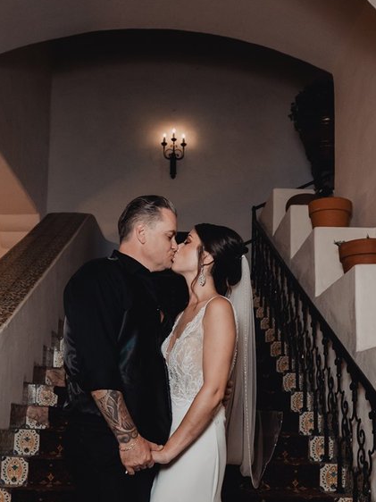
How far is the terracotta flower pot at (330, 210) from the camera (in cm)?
544.1
